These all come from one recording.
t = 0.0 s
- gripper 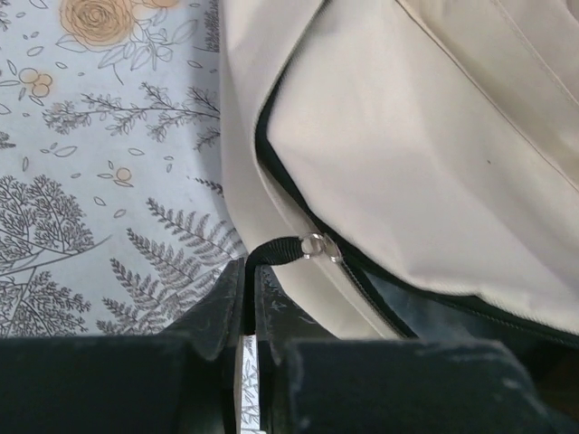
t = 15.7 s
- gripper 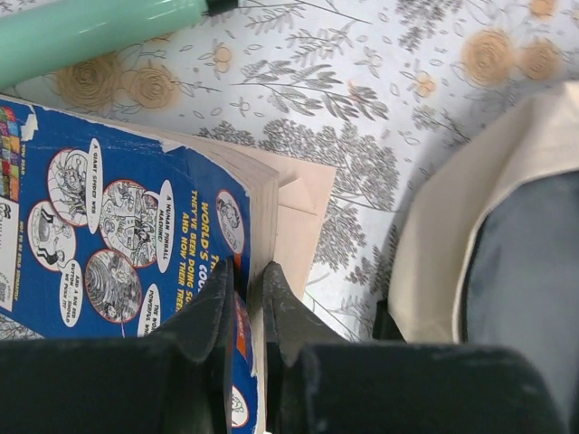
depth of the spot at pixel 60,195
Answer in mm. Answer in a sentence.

Measured from the camera, the spot at pixel 60,195 is 190 mm away.

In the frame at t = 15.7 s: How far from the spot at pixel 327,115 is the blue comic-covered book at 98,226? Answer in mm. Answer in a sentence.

As the crow flies, the blue comic-covered book at 98,226 to the spot at pixel 327,115 is 169 mm.

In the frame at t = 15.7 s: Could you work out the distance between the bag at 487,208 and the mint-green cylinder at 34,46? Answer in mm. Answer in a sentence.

Going straight from the bag at 487,208 to the mint-green cylinder at 34,46 covers 270 mm.

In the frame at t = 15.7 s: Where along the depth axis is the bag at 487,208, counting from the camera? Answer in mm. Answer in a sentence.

From the lens, the bag at 487,208 is about 232 mm away.

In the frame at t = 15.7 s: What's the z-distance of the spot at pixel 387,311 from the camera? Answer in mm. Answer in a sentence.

The depth at the spot at pixel 387,311 is 289 mm.

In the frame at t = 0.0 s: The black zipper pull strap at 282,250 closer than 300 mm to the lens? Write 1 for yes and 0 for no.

1

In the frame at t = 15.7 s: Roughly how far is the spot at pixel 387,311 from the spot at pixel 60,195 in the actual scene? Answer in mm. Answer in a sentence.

As the crow flies, the spot at pixel 387,311 to the spot at pixel 60,195 is 228 mm.

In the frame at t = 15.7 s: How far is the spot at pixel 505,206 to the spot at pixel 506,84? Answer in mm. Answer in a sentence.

The distance from the spot at pixel 505,206 to the spot at pixel 506,84 is 92 mm.

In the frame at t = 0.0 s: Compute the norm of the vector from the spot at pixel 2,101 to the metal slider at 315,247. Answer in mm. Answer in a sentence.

The distance from the spot at pixel 2,101 to the metal slider at 315,247 is 179 mm.

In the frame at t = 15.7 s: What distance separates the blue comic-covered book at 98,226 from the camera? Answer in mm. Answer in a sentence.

The estimated depth of the blue comic-covered book at 98,226 from the camera is 183 mm.

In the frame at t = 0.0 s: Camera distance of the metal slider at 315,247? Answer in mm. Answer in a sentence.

The camera sees the metal slider at 315,247 at a depth of 152 mm.

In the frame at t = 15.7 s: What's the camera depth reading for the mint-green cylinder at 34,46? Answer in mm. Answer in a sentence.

The estimated depth of the mint-green cylinder at 34,46 from the camera is 203 mm.

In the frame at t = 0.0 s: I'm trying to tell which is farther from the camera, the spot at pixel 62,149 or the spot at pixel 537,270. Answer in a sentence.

In terms of distance to the camera, between the spot at pixel 62,149 and the spot at pixel 537,270 the larger belongs to the spot at pixel 537,270.

